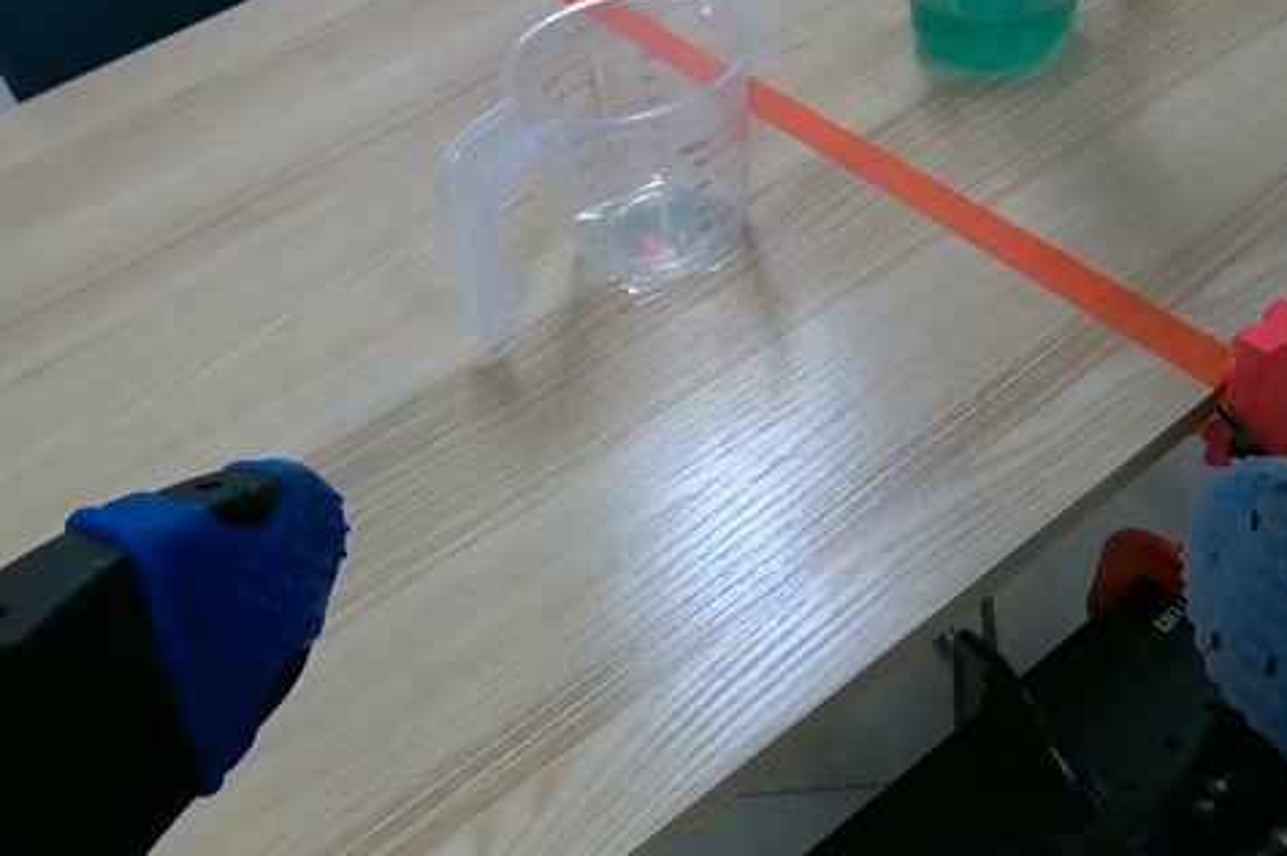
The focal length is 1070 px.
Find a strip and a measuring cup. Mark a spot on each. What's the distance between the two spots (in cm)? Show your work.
Strip: at (1133, 315), depth ≈ 38.5 cm
Measuring cup: at (632, 139), depth ≈ 37.1 cm
Gap across the image ≈ 19.0 cm
Depth gap = 38.5 - 37.1 = 1.4 cm
Distance = √(gap across the image² + depth gap²) = √(19.0² + 1.4²) = 19.1 cm
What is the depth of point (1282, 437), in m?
0.34
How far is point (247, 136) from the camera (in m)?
0.56
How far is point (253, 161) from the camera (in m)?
0.54
